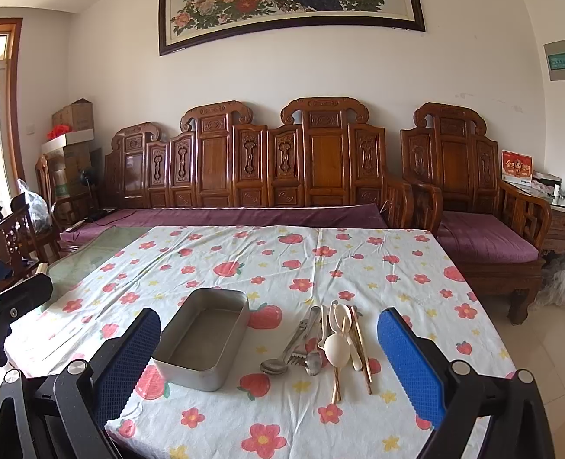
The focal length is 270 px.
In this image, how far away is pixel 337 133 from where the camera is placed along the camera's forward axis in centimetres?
145.7

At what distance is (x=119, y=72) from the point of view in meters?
1.595

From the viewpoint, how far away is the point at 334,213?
54.28 inches

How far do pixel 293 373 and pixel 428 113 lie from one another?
1.560 m

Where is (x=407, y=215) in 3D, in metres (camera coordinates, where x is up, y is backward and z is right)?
(0.055, -0.934, 0.474)

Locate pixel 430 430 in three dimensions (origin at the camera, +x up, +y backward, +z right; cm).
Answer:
(-27.1, -24.3, 20.8)

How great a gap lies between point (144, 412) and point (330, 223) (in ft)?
3.619

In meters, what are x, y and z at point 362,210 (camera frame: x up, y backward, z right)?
(0.104, -1.394, 0.431)

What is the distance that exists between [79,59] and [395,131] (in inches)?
110.60

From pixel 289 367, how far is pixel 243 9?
1918mm

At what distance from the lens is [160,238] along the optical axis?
3.041ft

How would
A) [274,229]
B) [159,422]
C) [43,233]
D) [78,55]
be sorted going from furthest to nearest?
[78,55]
[43,233]
[274,229]
[159,422]

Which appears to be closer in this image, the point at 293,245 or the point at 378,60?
the point at 293,245

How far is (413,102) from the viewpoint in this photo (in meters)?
1.342

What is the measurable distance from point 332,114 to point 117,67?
5.846 ft

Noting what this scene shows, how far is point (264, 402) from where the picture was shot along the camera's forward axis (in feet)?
1.074

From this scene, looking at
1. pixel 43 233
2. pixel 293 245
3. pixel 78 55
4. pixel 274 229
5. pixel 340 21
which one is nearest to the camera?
pixel 293 245

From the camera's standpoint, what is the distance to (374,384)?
0.341 m

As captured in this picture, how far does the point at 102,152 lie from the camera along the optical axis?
6.079ft

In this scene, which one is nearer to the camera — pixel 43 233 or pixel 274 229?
pixel 274 229

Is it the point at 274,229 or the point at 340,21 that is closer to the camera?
the point at 274,229

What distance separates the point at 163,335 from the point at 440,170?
1.572m

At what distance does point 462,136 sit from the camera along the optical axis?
1280mm
